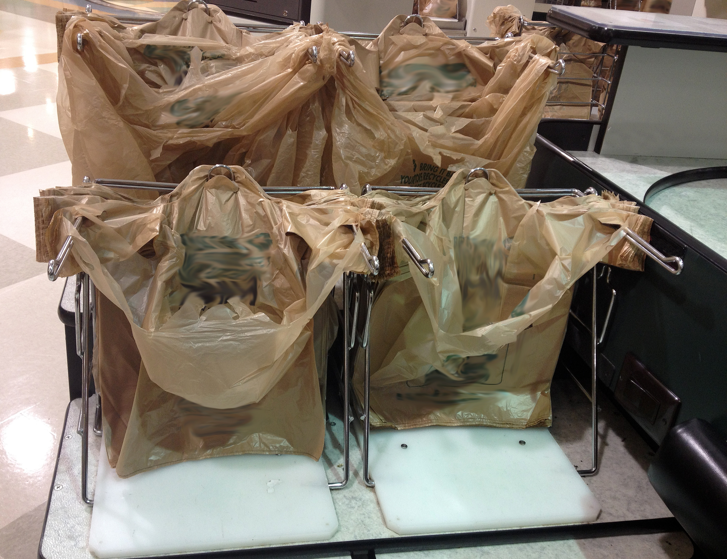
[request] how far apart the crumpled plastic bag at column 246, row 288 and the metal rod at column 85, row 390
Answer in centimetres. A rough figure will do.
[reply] 24 cm.
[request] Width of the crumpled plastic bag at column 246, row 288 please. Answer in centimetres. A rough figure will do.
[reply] 37 cm.
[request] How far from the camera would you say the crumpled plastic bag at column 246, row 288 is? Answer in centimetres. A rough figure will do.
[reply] 110 cm.
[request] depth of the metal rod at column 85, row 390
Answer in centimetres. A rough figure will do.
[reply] 111 cm.
